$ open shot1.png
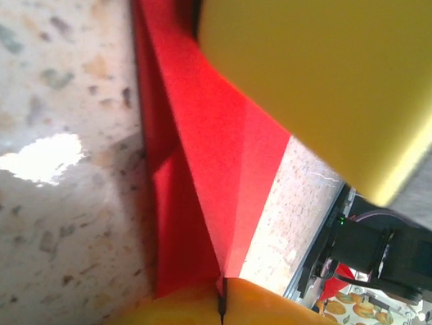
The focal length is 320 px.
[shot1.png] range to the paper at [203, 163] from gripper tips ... 4 centimetres
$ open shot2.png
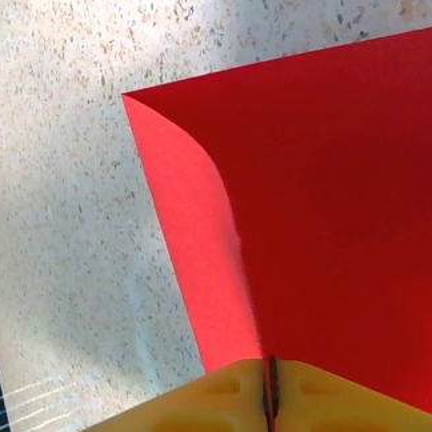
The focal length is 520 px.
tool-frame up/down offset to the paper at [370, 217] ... 2 centimetres up
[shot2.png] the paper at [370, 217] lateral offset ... 2 centimetres right
